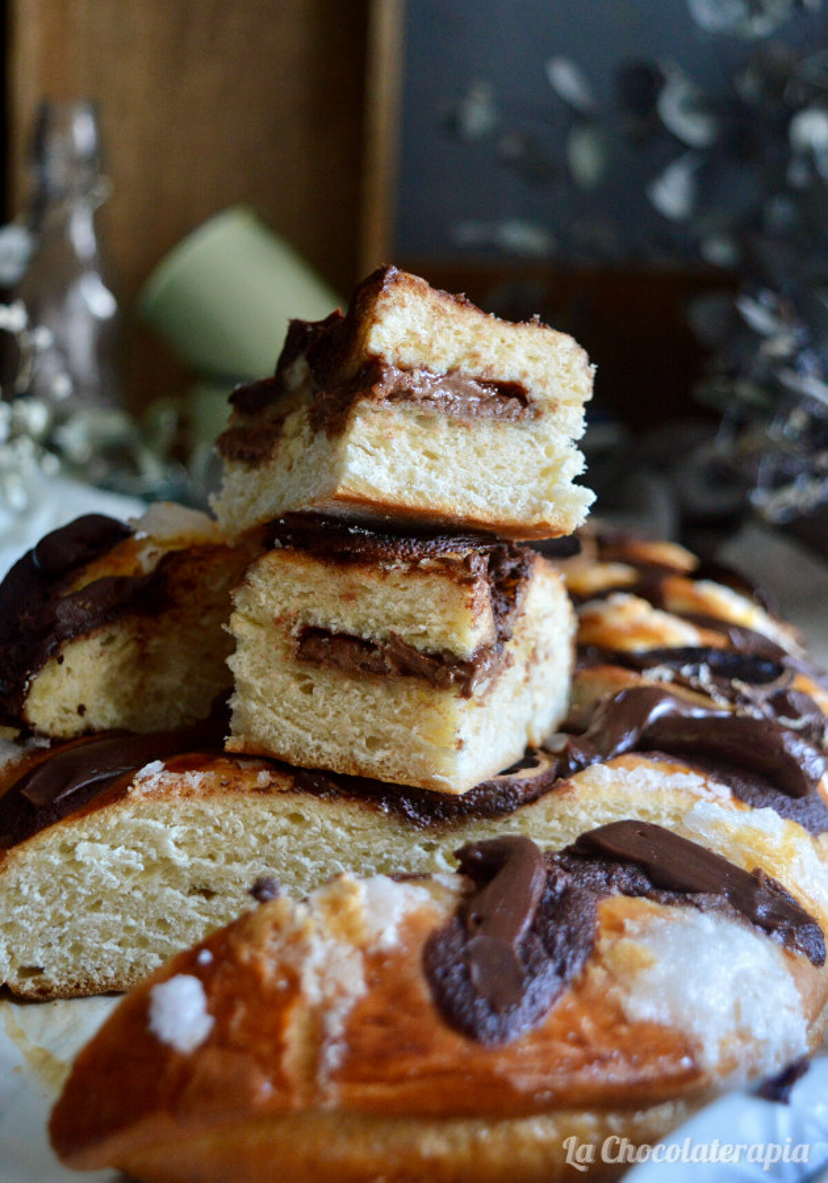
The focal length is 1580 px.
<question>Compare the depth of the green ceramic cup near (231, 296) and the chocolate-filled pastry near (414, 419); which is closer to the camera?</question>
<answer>the chocolate-filled pastry</answer>
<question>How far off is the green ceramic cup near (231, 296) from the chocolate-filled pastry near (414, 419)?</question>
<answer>27.2 cm</answer>
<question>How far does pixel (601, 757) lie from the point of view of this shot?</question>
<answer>27.8 cm</answer>
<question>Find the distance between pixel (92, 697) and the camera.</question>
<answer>28.6 cm</answer>
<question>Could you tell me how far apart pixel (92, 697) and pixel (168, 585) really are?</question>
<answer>2.4 cm</answer>
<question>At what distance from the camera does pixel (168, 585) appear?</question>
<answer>28.7 cm</answer>
